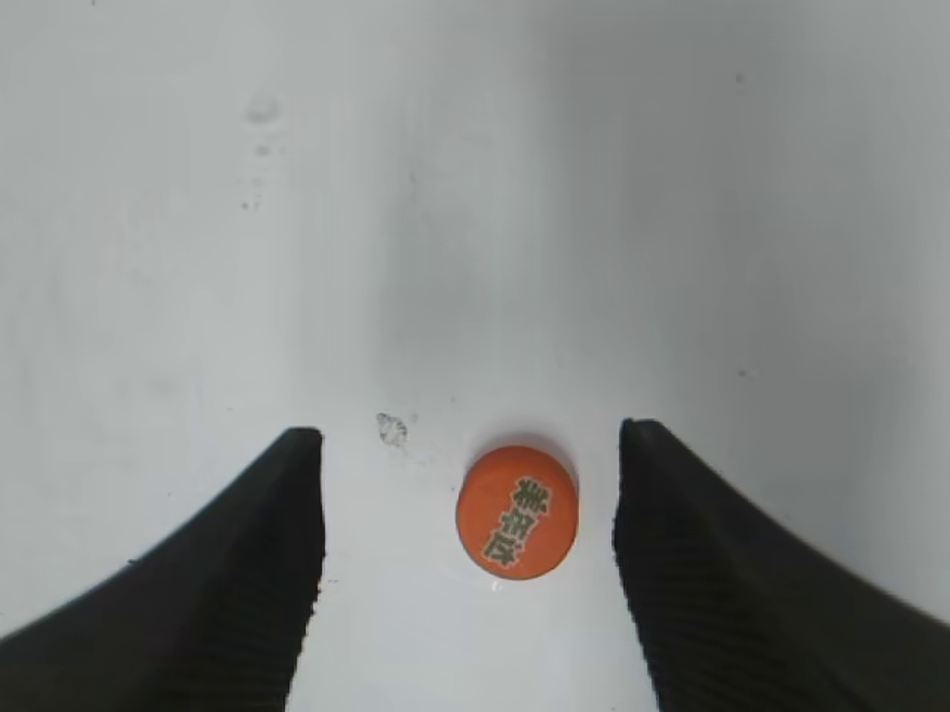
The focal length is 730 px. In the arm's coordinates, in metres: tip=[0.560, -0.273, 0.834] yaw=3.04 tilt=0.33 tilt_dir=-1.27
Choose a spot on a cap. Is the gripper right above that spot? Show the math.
Cap: at (518, 512)
Where the gripper would land: (497, 407)
Offset right in the image ≈ 0.005 m
Offset up in the image ≈ -0.021 m
Image right, in the arm's axes = (cos(yaw), sin(yaw)) = (cos(3.04), sin(3.04)) = (-0.995, 0.101)
Image up, in the arm's axes = (-sin(yaw), cos(yaw)) = (-0.101, -0.995)
Move = offset right * image right + offset up * image up = 0.005 * (-0.995, 0.101) + (-0.021) * (-0.101, -0.995) = (-0.003, 0.021) m
Goal = tip + move = (0.560, -0.273) + (-0.003, 0.021) = (0.557, -0.252) m
Length of the move = sqrt((-0.003)^2 + 0.021^2) = 0.021 m
Lined up (within 0.02 m)? 0.021 >= 0.02, so no
